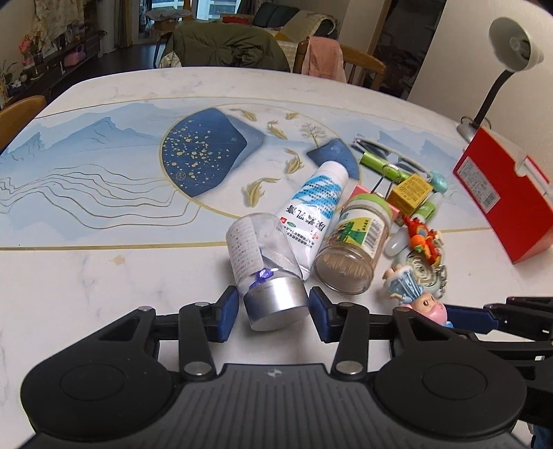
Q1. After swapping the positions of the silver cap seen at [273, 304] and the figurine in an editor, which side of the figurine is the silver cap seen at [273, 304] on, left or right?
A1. right

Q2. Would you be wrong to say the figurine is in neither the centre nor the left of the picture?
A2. no

